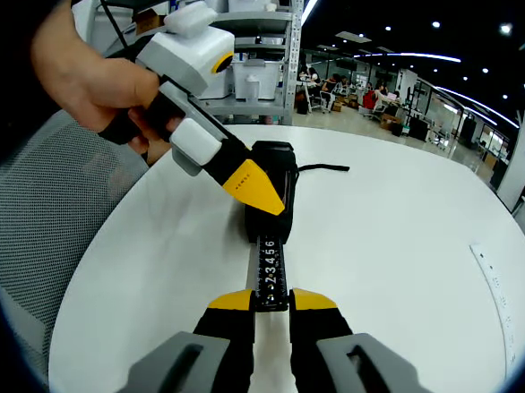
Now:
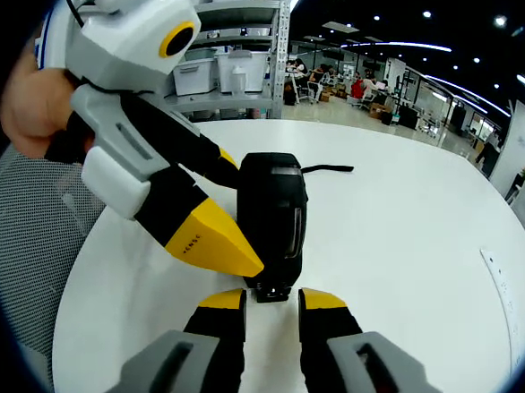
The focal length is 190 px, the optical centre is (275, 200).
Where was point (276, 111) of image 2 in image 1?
[287, 118]
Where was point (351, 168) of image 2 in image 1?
[348, 168]
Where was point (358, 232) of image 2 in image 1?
[346, 217]
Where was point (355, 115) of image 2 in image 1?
[365, 125]
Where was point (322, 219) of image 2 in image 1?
[315, 205]
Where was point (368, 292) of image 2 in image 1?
[351, 262]
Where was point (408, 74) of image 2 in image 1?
[420, 86]
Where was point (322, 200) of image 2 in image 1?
[318, 191]
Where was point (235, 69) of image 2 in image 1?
[249, 77]
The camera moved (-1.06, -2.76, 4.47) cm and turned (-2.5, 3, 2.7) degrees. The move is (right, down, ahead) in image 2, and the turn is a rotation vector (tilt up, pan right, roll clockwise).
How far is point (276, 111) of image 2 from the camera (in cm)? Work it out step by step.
Same point in image 1: (287, 118)
Lens distortion: too large to triangulate
Depth by eye: about 85.1 cm
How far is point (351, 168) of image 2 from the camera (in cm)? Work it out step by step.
Same point in image 1: (348, 168)
Lens distortion: too large to triangulate
Depth by eye: about 28.1 cm
